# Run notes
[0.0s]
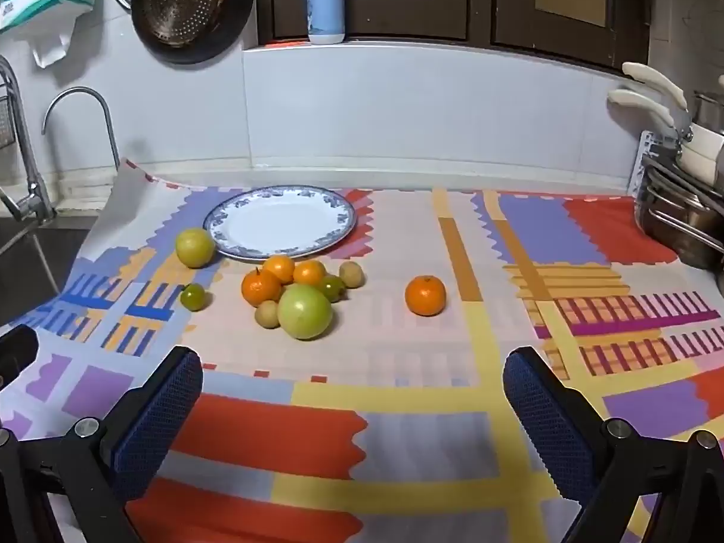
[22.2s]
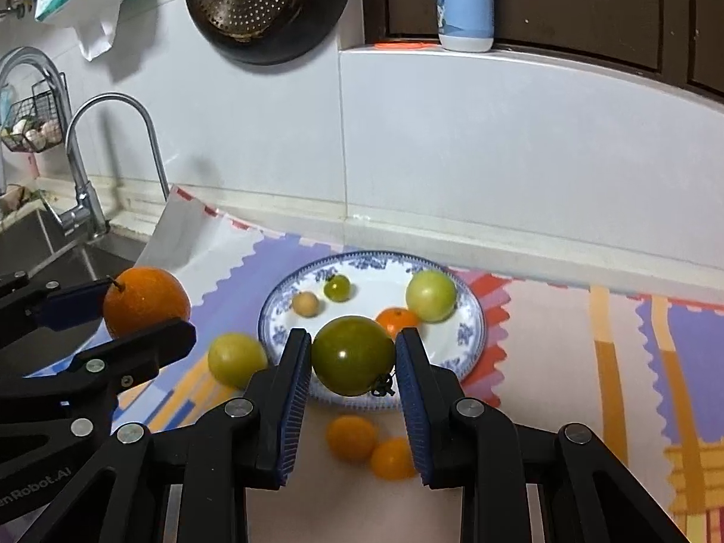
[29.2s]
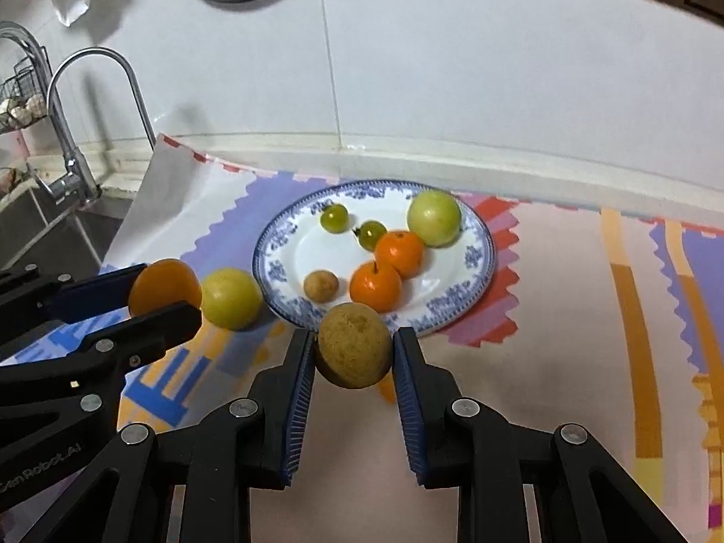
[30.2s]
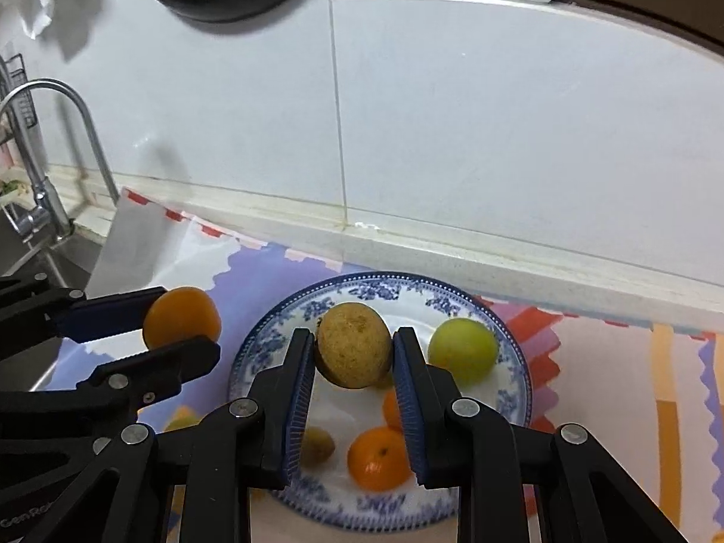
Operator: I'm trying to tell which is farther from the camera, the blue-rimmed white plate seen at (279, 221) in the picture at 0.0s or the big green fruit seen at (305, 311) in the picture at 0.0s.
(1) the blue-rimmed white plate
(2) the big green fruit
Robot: 1
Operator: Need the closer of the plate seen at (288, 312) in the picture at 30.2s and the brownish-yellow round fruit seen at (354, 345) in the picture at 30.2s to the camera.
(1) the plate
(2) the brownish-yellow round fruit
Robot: 2
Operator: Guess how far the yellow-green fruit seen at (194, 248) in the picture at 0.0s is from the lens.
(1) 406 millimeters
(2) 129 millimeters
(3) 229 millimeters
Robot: 1
